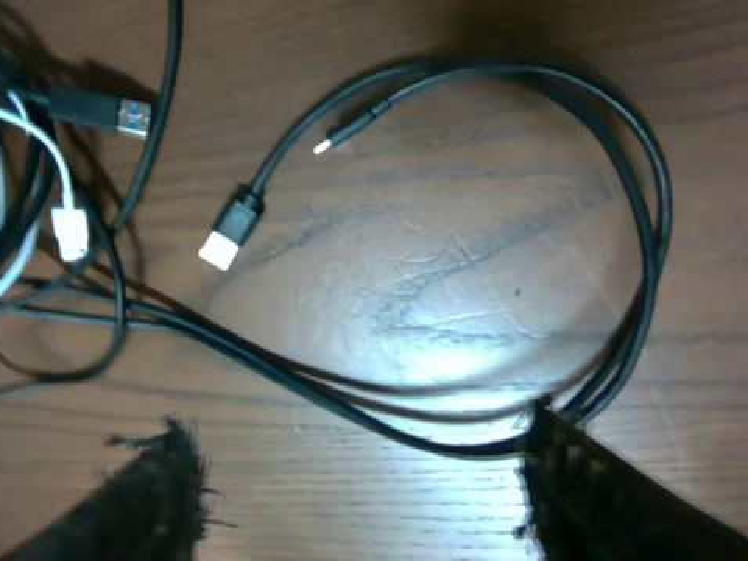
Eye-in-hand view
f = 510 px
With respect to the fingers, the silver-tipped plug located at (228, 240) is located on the left.
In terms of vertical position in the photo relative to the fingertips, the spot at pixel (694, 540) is further down.
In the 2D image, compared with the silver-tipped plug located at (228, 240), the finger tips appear lower.
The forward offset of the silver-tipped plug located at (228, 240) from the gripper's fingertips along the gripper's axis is 13.0 centimeters.
